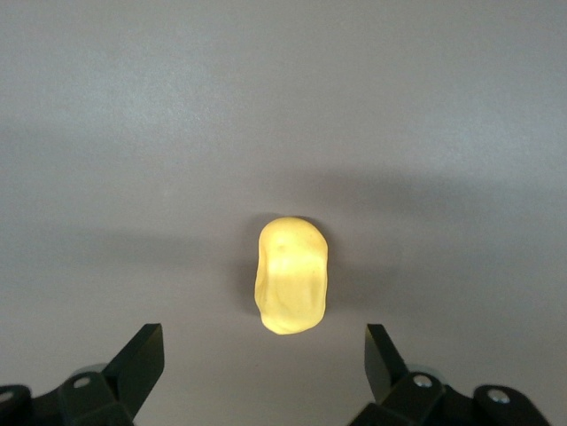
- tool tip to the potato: 8 cm
